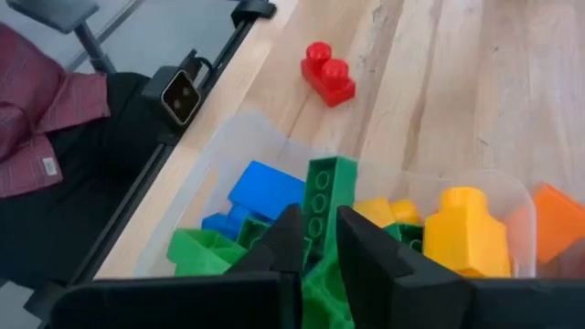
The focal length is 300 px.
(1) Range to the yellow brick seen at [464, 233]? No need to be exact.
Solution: 15 cm
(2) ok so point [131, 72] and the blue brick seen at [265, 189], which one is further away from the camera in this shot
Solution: point [131, 72]
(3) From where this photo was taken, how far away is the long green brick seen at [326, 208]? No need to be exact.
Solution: 19 cm
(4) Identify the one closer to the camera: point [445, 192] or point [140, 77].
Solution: point [445, 192]
